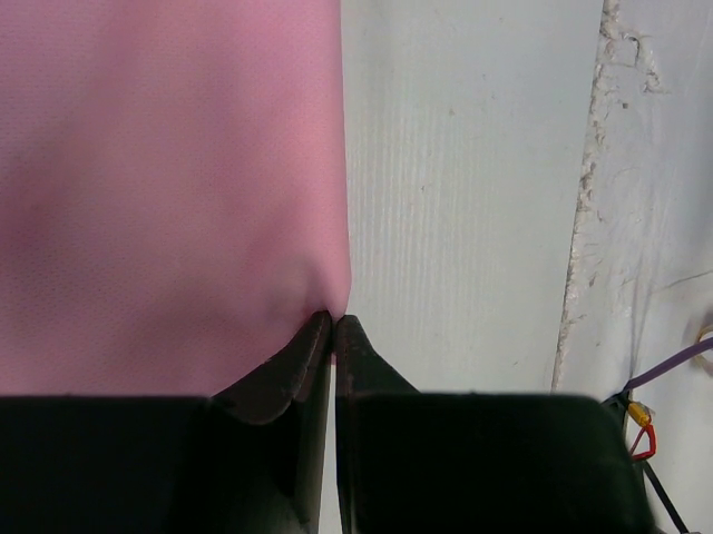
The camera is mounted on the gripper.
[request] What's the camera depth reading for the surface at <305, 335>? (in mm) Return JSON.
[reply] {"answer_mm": 119}
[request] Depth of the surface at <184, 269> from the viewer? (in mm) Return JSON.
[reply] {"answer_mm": 144}
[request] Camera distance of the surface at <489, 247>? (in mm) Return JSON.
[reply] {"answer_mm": 221}
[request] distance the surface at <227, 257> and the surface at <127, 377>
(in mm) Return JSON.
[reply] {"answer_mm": 52}
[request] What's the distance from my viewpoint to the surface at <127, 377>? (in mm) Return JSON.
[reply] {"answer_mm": 145}
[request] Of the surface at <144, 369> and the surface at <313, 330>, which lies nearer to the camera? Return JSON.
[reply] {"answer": "surface at <313, 330>"}
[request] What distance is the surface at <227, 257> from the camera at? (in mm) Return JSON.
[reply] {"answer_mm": 151}
